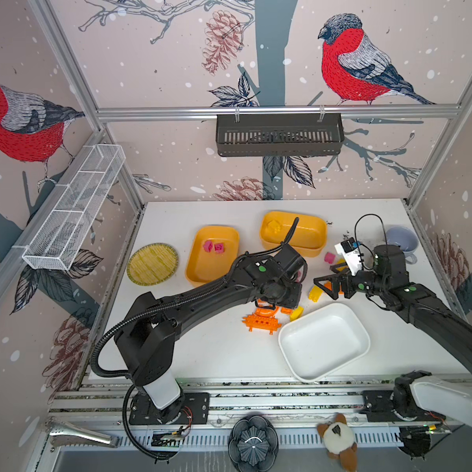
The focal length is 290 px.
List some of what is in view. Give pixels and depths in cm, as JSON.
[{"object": "yellow lego hollow brick", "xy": [273, 225], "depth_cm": 113.3}, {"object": "plush toy animal", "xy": [338, 436], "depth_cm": 67.7}]
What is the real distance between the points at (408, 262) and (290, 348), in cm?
51.8
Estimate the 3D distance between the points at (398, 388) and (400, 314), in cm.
19.1
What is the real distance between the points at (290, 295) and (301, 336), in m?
0.21
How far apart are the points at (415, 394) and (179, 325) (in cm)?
54.3
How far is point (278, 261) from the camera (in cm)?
64.2
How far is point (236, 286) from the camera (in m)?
0.54
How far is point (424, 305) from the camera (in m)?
0.57
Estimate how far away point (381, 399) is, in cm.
75.1
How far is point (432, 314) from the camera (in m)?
0.55
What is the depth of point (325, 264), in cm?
104.4
